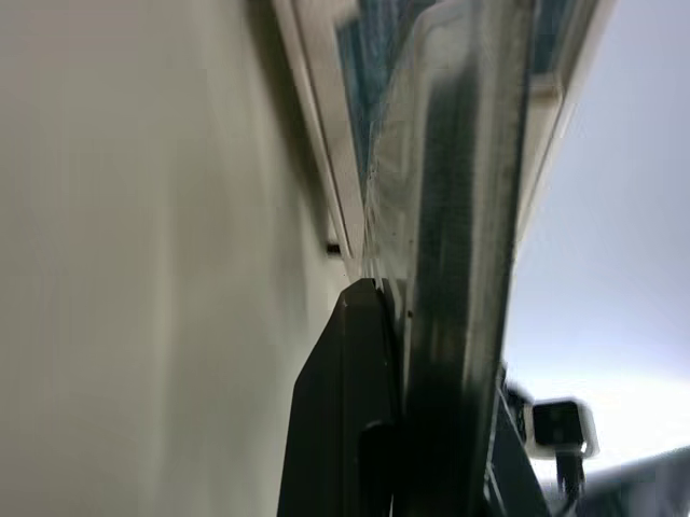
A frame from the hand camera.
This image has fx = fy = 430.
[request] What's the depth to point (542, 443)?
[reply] Close to 35.2 centimetres.
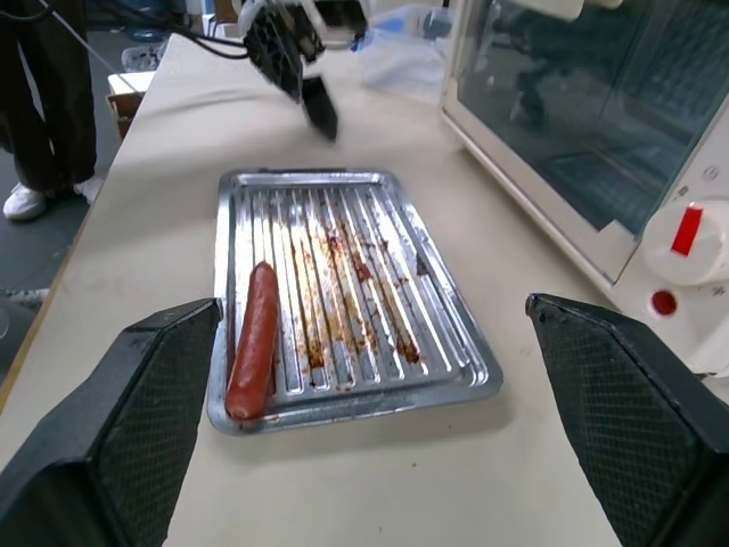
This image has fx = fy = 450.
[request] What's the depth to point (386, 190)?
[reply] Close to 36.3 centimetres.
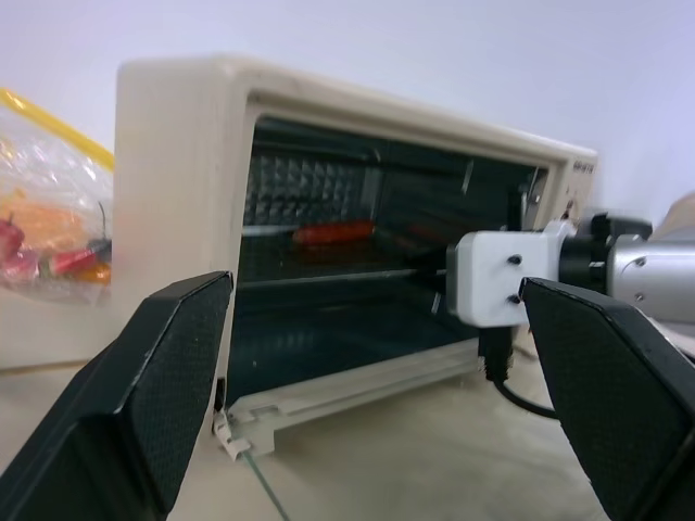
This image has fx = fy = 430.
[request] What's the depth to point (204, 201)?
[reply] Close to 18.9 centimetres.
